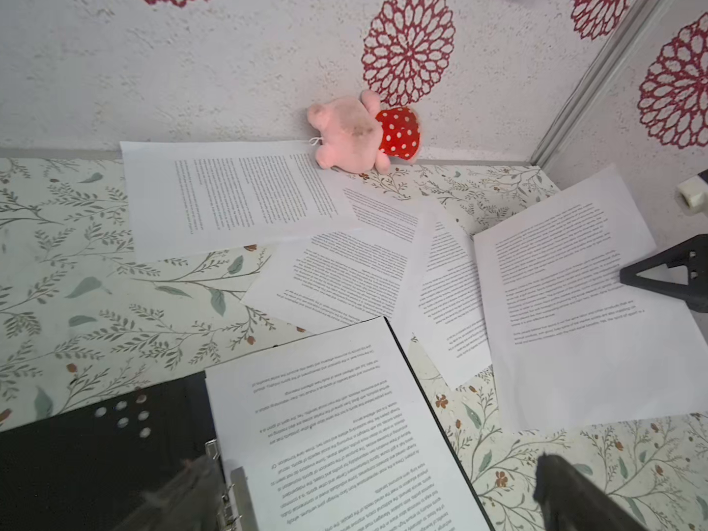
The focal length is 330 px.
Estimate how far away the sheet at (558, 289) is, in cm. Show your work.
Actual size ≈ 29.2 cm
Edges: (519, 213), (626, 420)
Apparent size = √((626 − 519)² + (420 − 213)²) = 233 px
Distance = focal length × actual size ÷ apparent size = 330 × 29.2 ÷ 233 = 41.4 cm
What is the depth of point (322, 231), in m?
0.49
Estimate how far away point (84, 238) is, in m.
0.38
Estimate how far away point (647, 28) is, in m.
0.65
